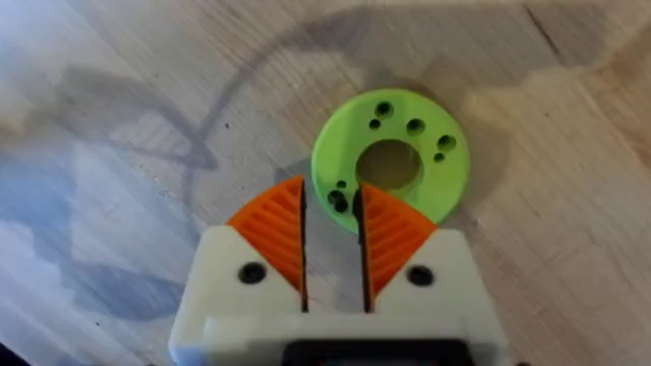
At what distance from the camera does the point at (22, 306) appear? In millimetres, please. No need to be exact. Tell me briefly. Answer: Close to 293 mm.
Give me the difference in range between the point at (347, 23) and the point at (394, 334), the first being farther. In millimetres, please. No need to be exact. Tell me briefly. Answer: The point at (347, 23) is farther by 94 mm.
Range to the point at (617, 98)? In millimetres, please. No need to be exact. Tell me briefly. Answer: 206 mm from the camera.
